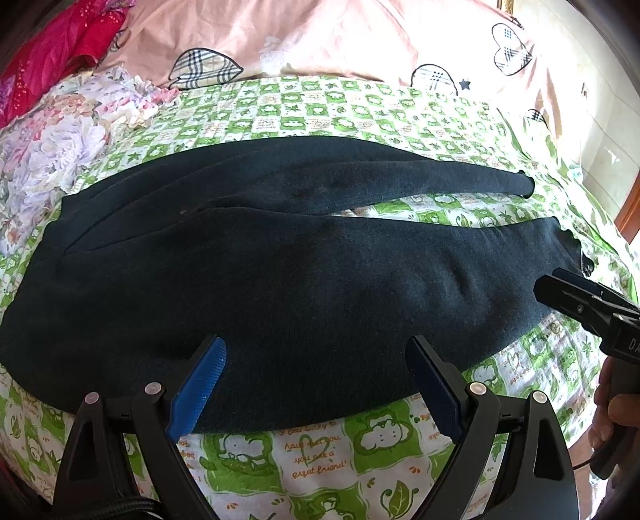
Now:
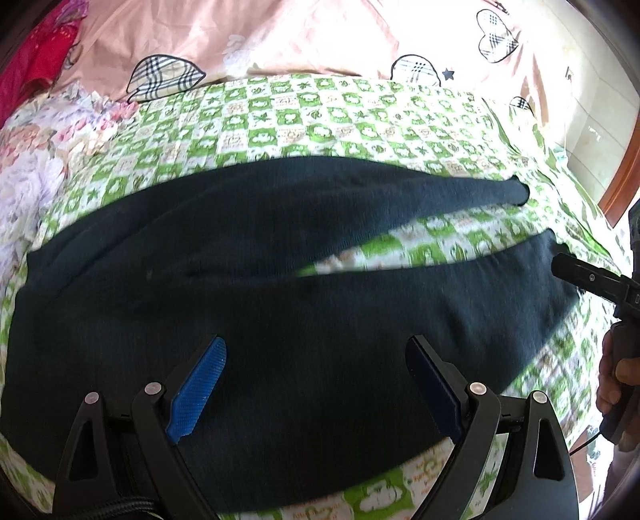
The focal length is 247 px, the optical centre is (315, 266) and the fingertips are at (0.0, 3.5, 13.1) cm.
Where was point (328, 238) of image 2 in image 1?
[345, 193]
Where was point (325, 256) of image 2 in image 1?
[342, 209]
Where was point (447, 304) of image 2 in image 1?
[451, 257]
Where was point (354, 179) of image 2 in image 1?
[372, 159]
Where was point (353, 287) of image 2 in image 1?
[365, 229]
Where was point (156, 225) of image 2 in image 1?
[196, 174]
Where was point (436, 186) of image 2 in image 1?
[444, 166]
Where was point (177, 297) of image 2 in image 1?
[208, 222]
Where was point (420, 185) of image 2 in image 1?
[429, 164]
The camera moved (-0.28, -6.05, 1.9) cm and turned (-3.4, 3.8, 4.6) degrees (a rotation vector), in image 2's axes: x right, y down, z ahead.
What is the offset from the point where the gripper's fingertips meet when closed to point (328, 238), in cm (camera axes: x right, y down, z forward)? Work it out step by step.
In image 1: (345, 193)
Lens distortion: small
Without the rotation = (345, 193) rotated by (3.4, -3.8, -4.6) degrees = (322, 176)
Shift in y = 176 - 238 = -62 px
Pixels from centre = 176 - 266 = -90 px
Depth = (focal length * move down - pixels from centre * move ahead) / shift = (247 * (-6.05) - (-90) * 1.9) / (-62) = (-1494.35 - (-171)) / (-62) = -1323.35 / (-62) = 21.3 cm
Right of the camera = (x - centre x) * depth / focal length = (328 - 315) * 21.3 / 247 = 1.1 cm
Down from the camera = (y - centre y) * depth / focal length = (238 - 266) * 21.3 / 247 = -2.4 cm
Offset = (right, down, depth) - fingertips = (1.1, -2.4, 21.3) - (0.0, 3.5, 13.1) = (1.1, -5.9, 8.2) cm
Between the fingers? no
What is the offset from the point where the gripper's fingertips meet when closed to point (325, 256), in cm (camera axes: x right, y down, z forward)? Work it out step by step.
In image 1: (342, 209)
Lens distortion: small
Without the rotation = (342, 209) rotated by (3.4, -3.8, -4.6) degrees = (321, 192)
Shift in y = 192 - 256 = -64 px
Pixels from centre = 192 - 266 = -74 px
Depth = (focal length * move down - pixels from centre * move ahead) / shift = (247 * (-6.05) - (-74) * 1.9) / (-64) = (-1494.35 - (-140.6)) / (-64) = -1353.75 / (-64) = 21.2 cm
Right of the camera = (x - centre x) * depth / focal length = (325 - 315) * 21.2 / 247 = 0.9 cm
Down from the camera = (y - centre y) * depth / focal length = (256 - 266) * 21.2 / 247 = -0.9 cm
Offset = (right, down, depth) - fingertips = (0.9, -0.9, 21.2) - (0.0, 3.5, 13.1) = (0.9, -4.4, 8.1) cm
Between the fingers? no
